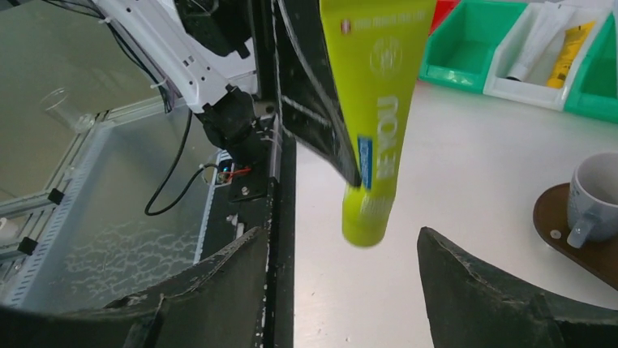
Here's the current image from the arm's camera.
If you want to line up with the green-yellow tube, is it a left or a right move?
Options: left | right
right
What's the forward offset of the green-yellow tube from the fingertips along the tool axis?
Options: 4.3 cm | 15.5 cm | 2.3 cm | 8.2 cm
4.3 cm
